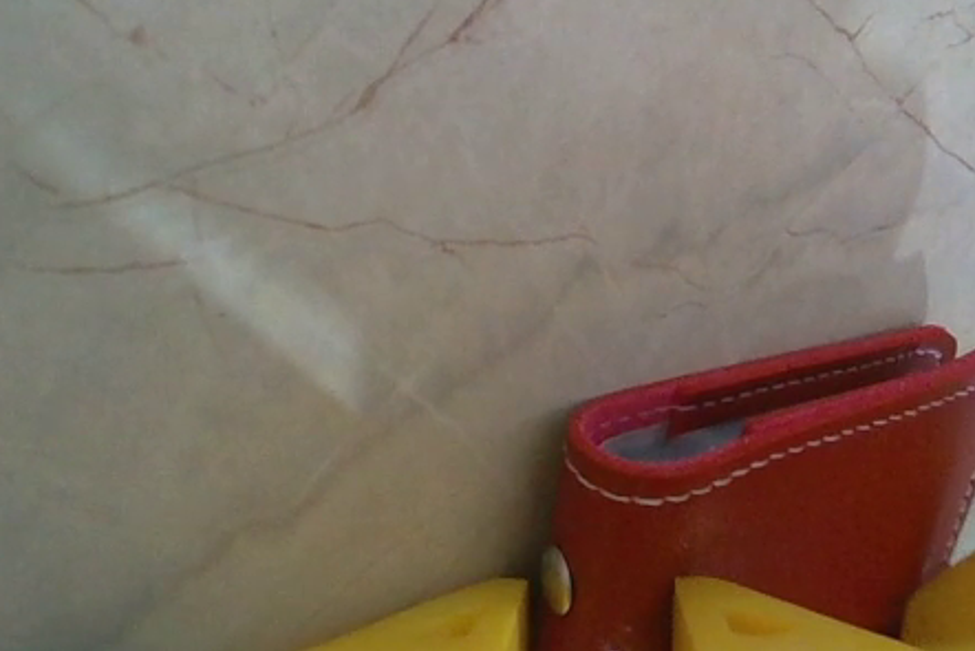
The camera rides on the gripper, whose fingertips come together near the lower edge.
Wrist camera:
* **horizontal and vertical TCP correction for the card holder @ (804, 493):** Right 2.3 centimetres, up 1.0 centimetres.
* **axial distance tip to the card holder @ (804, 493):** 0.9 centimetres.
